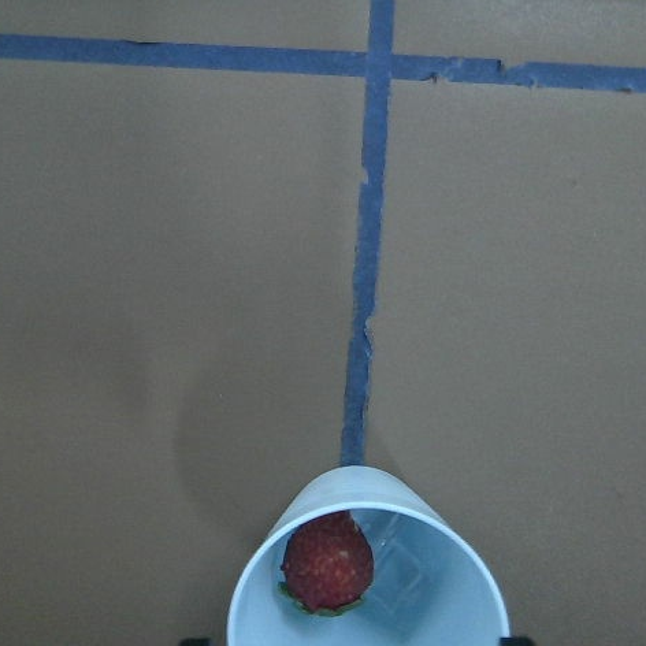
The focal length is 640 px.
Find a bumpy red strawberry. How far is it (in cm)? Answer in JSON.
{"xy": [326, 561], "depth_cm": 22.8}
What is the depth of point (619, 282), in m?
0.252
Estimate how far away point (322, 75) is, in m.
0.254
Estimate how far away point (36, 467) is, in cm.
26.0
